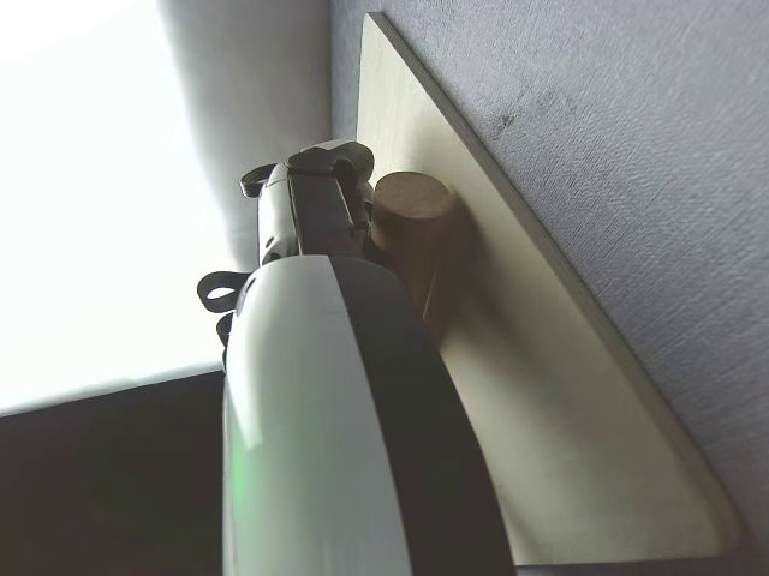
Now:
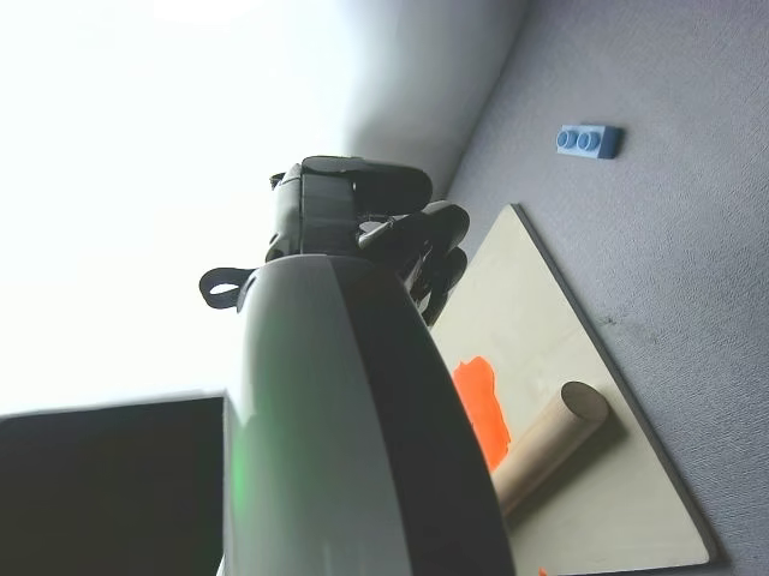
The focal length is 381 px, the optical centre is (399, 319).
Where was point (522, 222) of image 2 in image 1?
[386, 36]
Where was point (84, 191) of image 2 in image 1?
out of view
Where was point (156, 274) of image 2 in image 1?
[14, 240]
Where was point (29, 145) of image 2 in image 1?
out of view
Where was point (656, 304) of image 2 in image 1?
[562, 33]
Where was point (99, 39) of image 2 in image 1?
out of view
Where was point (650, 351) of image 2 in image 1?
[569, 135]
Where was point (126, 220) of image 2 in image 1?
out of view
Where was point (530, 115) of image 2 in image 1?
out of view
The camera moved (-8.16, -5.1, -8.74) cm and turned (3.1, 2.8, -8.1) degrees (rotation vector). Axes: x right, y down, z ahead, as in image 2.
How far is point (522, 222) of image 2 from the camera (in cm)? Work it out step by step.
Same point in image 1: (386, 36)
Lens distortion: too large to triangulate
Depth by eye ≈ 26.0 cm
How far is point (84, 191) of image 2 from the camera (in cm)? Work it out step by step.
Same point in image 1: out of view, so can't triangulate
Depth by eye ≈ 30.4 cm
